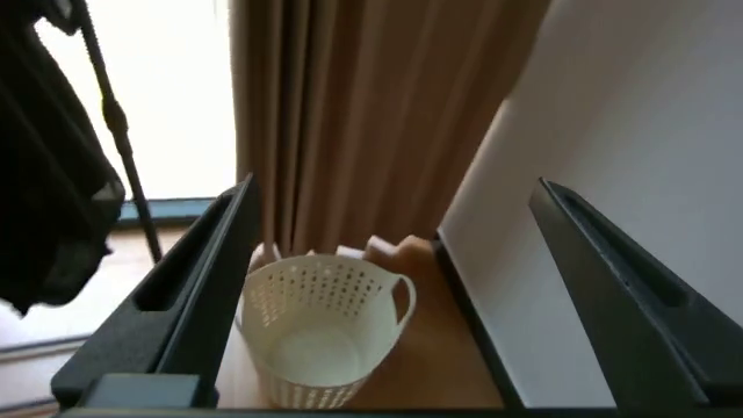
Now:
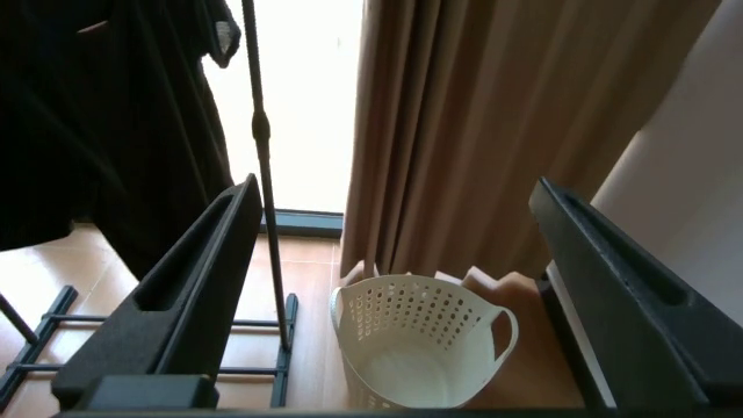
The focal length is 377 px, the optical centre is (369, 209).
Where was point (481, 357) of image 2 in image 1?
[385, 322]
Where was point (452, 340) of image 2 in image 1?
[357, 311]
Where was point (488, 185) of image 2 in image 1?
[378, 157]
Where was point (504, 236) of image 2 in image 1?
[398, 204]
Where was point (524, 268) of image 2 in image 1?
[419, 231]
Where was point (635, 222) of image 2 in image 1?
[506, 182]
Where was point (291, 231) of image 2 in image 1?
[179, 221]
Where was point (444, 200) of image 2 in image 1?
[337, 176]
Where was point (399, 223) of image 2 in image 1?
[295, 202]
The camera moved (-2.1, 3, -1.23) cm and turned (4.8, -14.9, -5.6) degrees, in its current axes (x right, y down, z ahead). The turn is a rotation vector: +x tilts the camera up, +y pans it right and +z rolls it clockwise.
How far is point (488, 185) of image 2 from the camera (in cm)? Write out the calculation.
Same point in image 1: (378, 157)
Lens distortion: small
Without the rotation = (378, 157) rotated by (-4.8, 14.9, 5.6) degrees = (482, 194)
Parallax in y = 194 - 185 = 9 px, too small to triangulate
Depth by eye ~ 118.3 cm
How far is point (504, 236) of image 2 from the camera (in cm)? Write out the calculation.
Same point in image 1: (398, 204)
Lens distortion: small
Without the rotation = (398, 204) rotated by (-4.8, 14.9, 5.6) degrees = (500, 244)
Parallax in y = 244 - 236 = 8 px, too small to triangulate
Depth by eye ~ 133.4 cm
